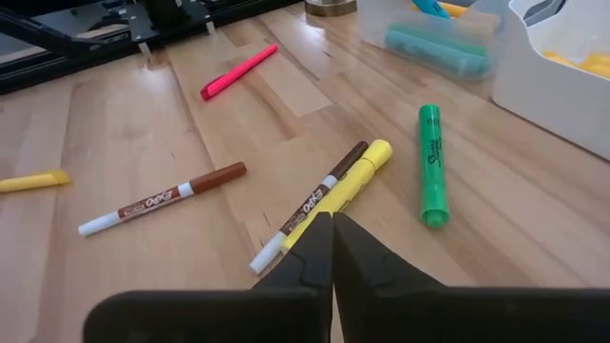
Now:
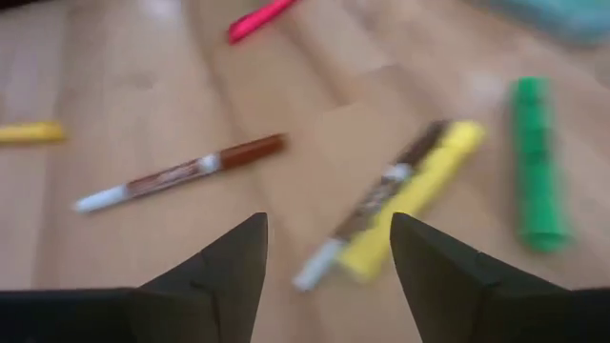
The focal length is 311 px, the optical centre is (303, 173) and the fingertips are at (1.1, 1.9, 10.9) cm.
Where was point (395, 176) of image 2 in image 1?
[326, 183]
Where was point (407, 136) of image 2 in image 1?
[340, 155]
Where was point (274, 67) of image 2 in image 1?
[240, 114]
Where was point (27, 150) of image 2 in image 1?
[37, 194]
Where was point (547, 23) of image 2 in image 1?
[447, 67]
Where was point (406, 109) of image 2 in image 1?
[340, 136]
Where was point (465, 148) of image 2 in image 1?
[380, 158]
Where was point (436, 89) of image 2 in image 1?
[363, 119]
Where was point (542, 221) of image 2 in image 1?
[431, 203]
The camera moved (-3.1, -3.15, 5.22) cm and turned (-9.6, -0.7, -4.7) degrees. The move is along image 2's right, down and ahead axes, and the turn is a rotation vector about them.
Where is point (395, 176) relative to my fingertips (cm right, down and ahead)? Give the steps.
Same point in image 1: (326, 183)
Lens distortion: small
With the camera's turn undone = (326, 183) rotated by (9.6, 0.7, 4.7) degrees = (331, 133)
Parallax in x = 331 - 395 = -64 px
Pixels from centre = 331 - 303 = 28 px
Depth = (focal length · move right - pixels from centre · move ahead) / parallax = (311 · (-3.1) - 28 · 5.22) / (-64) = (-964.1 - 146.16) / (-64) = -1110.26 / (-64) = 17.3 cm
Right of the camera = (x - centre x) · depth / focal length = (395 - 303) · 17.3 / 311 = 5.1 cm
Down from the camera = (y - centre y) · depth / focal length = (176 - 173) · 17.3 / 311 = 0.2 cm
From the fingertips = (right, down, depth) - fingertips = (5.1, 0.2, 17.3) - (1.1, 1.9, 10.9) = (4.0, -1.7, 6.4) cm
Between the fingers? no
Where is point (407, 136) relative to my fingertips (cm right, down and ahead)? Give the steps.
Same point in image 1: (340, 155)
Lens distortion: small
With the camera's turn undone = (340, 155) rotated by (9.6, 0.7, 4.7) degrees = (348, 105)
Parallax in x = 348 - 407 = -59 px
Pixels from centre = 348 - 303 = 45 px
Depth = (focal length · move right - pixels from centre · move ahead) / parallax = (311 · (-3.1) - 45 · 5.22) / (-59) = (-964.1 - 234.9) / (-59) = -1199 / (-59) = 20.3 cm
Right of the camera = (x - centre x) · depth / focal length = (407 - 303) · 20.3 / 311 = 6.8 cm
Down from the camera = (y - centre y) · depth / focal length = (136 - 173) · 20.3 / 311 = -2.4 cm
From the fingertips = (right, down, depth) - fingertips = (6.8, -2.4, 20.3) - (1.1, 1.9, 10.9) = (5.7, -4.3, 9.4) cm
Between the fingers? no
